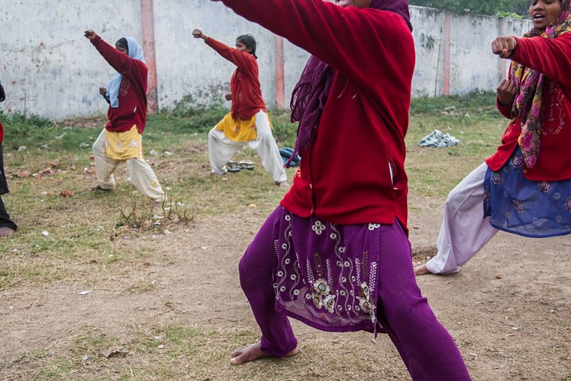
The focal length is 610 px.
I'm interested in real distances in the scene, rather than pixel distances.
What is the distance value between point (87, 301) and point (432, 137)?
8.04 meters

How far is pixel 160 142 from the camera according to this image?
10.2m

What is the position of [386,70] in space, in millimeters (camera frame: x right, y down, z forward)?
(338, -400, 2050)

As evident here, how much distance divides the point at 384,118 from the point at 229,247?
296cm

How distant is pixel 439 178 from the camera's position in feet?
24.9

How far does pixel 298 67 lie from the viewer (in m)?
15.2

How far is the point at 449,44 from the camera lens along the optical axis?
726 inches

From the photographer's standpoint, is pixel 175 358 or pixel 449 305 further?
pixel 449 305

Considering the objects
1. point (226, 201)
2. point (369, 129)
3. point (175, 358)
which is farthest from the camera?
point (226, 201)

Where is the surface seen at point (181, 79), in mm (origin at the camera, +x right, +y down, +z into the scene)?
(-2260, -2406, 13303)

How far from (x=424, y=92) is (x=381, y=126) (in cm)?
1638

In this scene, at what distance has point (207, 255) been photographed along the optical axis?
4.70 meters

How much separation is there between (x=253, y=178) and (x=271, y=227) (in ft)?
17.2

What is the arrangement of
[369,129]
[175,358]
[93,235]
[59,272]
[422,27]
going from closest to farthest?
1. [369,129]
2. [175,358]
3. [59,272]
4. [93,235]
5. [422,27]

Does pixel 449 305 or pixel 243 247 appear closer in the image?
pixel 449 305

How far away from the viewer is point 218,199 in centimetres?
653

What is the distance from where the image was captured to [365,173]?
213 cm

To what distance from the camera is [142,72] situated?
6.48 m

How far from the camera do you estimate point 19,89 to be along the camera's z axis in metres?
11.3

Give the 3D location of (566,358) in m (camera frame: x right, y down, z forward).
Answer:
(1.35, 0.80, 2.92)

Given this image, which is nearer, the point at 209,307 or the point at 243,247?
the point at 209,307

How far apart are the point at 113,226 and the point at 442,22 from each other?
15081 millimetres

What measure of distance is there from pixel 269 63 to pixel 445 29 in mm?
6510
